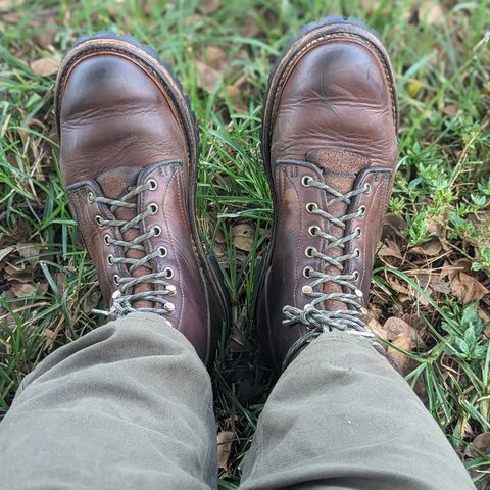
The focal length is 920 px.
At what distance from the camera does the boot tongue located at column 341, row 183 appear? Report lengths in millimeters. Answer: Close to 760 millimeters.
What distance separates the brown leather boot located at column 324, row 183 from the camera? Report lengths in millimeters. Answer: 757 millimeters or so.
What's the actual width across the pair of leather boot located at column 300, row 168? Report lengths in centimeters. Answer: Approximately 28.7 centimeters.
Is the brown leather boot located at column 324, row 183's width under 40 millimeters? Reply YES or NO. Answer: NO
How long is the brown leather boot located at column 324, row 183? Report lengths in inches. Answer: 11.3 inches.
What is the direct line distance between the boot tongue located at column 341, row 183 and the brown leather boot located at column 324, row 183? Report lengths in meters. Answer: About 0.015 meters apart.
